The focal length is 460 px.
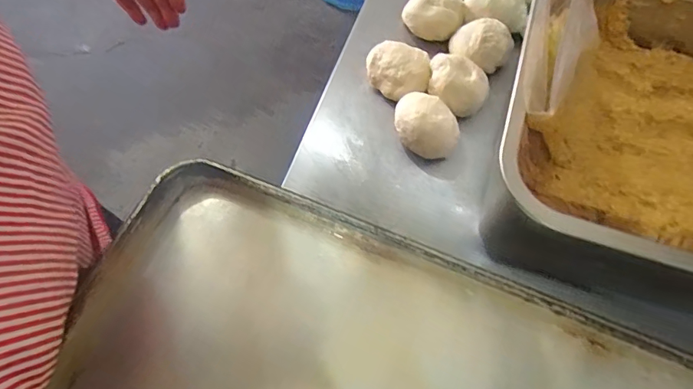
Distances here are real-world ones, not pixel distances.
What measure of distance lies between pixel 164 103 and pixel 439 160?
1215mm

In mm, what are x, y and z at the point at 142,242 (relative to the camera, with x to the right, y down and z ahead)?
(-184, 43, 414)

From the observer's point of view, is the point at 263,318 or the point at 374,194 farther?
the point at 374,194

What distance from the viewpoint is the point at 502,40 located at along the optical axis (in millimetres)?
527

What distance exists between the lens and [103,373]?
368 millimetres

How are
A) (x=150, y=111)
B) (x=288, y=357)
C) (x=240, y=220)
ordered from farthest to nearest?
(x=150, y=111) > (x=240, y=220) > (x=288, y=357)

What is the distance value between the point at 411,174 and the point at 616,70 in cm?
22.3

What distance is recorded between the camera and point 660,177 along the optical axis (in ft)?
1.416

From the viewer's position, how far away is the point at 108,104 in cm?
141.0

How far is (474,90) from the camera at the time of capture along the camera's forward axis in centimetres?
50.2

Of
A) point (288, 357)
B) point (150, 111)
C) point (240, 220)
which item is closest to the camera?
point (288, 357)

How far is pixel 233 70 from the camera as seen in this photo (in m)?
1.553

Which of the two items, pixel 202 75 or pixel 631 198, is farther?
pixel 202 75

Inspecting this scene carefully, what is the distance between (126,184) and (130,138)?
145mm

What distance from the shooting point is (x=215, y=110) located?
146.9cm

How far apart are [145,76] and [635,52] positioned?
1435 millimetres

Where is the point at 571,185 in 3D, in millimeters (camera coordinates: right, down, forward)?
(216, -8, 442)

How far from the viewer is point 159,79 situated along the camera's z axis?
1.512 meters

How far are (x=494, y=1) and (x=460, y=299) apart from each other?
1.185 feet

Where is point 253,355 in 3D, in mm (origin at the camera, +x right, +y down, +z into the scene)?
(-78, 134, 383)

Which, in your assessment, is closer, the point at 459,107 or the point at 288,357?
the point at 288,357

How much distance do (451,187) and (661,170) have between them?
19.5cm

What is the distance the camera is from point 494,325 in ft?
1.266
